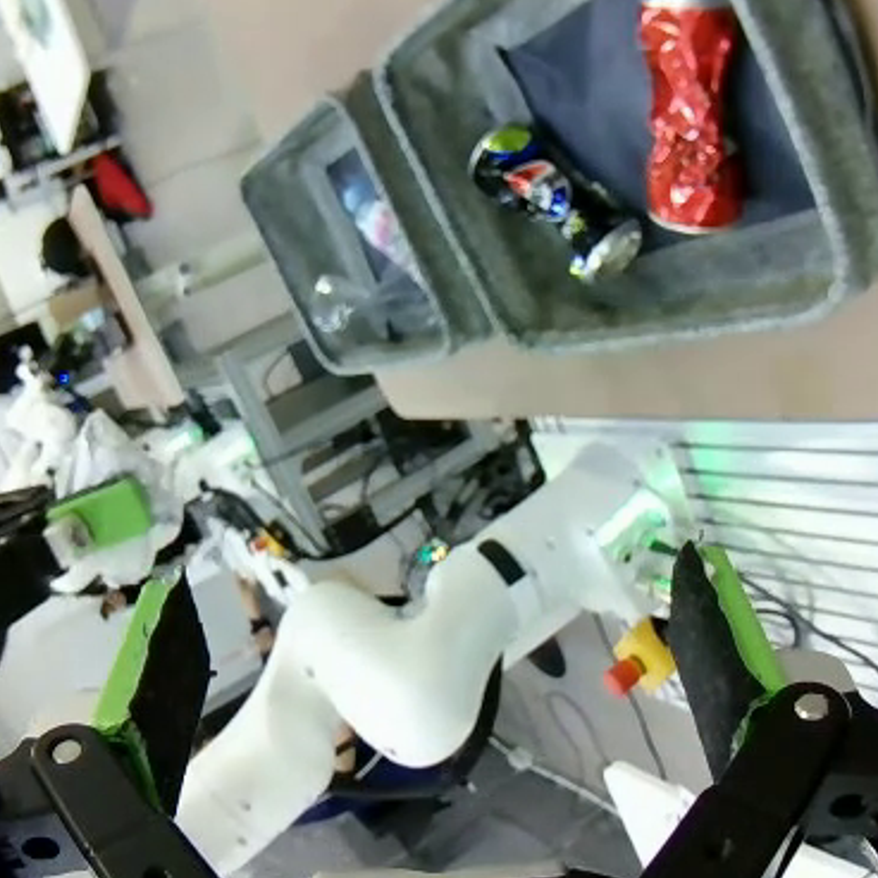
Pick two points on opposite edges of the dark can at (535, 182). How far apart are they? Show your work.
True size ≈ 12.0 cm
Edges: (485, 136), (625, 266)
Size in the image = √((625 − 485)² + (266 − 136)²) = 191 px
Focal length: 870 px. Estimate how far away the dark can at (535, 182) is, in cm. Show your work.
Depth = focal length × true size / size in the image = 870 × 12.0 / 191 = 54.7 cm
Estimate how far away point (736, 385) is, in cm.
53.1
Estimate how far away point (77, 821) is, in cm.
8.1
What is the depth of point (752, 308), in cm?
40.9
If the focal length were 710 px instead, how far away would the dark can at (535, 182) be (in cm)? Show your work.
Depth = focal length × true size / size in the image = 710 × 12.0 / 191 = 44.6 cm
